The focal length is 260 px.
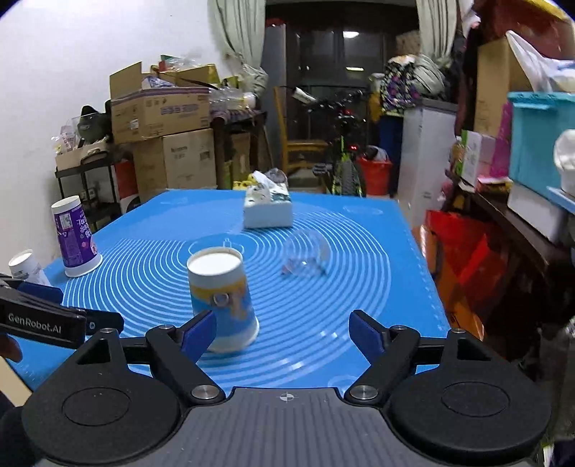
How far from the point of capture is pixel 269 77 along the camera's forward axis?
206.3cm

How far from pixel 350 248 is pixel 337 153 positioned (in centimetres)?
126.2

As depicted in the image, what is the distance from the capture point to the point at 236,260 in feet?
0.772

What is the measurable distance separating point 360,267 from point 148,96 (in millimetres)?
1087

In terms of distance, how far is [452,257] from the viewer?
95.3 centimetres

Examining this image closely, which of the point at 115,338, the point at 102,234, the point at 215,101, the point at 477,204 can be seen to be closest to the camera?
the point at 115,338

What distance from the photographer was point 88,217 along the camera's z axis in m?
1.012

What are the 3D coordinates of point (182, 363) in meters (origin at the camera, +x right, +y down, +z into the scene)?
(-0.029, 0.031, 0.068)

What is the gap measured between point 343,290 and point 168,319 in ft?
0.707

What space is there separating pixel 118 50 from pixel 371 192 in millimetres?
2210

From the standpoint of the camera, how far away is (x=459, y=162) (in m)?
0.967

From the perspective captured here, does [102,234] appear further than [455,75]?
No

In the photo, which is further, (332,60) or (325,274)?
(332,60)

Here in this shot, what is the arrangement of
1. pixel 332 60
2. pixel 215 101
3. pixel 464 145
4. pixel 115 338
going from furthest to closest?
pixel 332 60 > pixel 215 101 > pixel 464 145 > pixel 115 338

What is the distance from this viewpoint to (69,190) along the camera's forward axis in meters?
1.086

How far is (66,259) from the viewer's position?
0.340m

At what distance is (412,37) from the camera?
1667 mm

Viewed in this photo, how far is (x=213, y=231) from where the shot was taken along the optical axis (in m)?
0.494

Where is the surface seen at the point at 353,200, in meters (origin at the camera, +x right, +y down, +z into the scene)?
(0.170, -0.129, 0.647)

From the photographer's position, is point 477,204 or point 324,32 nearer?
point 477,204

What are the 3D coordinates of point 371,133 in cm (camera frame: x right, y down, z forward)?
(88.6, -122.1, 247.9)

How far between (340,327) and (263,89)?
80.25 inches

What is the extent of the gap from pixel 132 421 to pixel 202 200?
67.6cm
